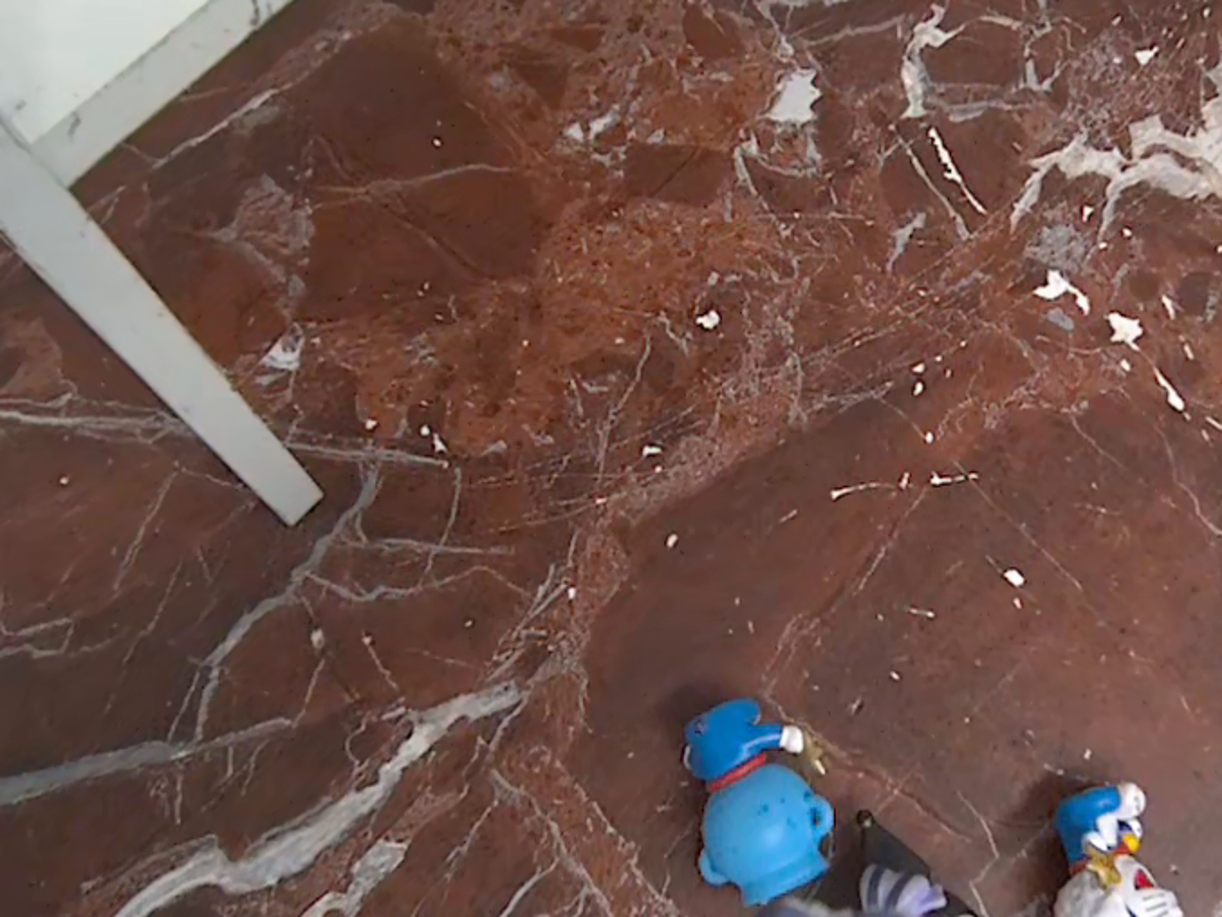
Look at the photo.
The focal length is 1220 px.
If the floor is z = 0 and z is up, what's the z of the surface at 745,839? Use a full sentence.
Measured up from the floor, the surface at 745,839 is at 2.6 cm.
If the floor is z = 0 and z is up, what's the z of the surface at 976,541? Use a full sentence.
The surface at 976,541 is 0.0 cm above the floor.
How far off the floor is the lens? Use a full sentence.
The lens's height over the floor is 33.5 cm.
